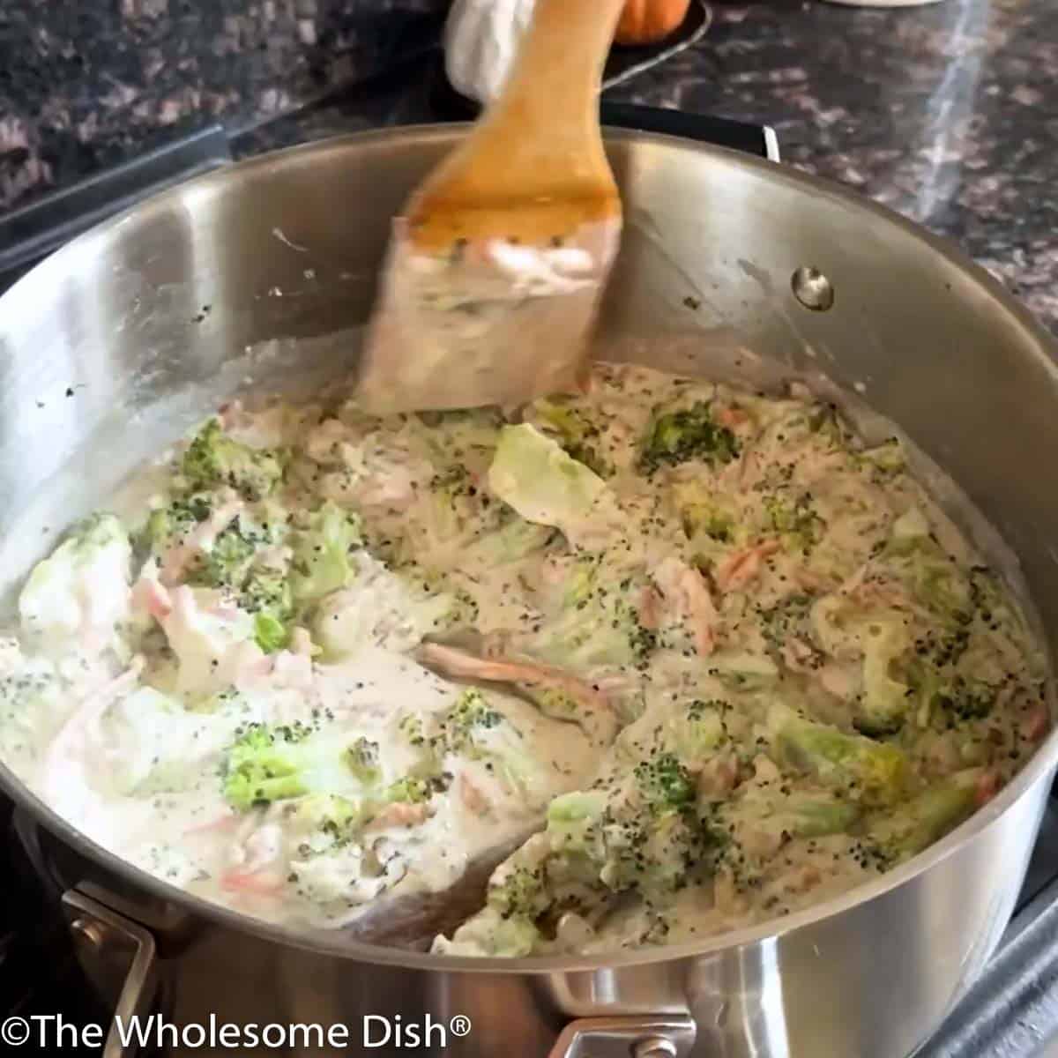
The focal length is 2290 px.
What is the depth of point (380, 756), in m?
0.596
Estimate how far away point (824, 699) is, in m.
0.614
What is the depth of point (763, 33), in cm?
81.3
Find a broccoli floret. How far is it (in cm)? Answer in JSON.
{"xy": [839, 757], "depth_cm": 57.9}
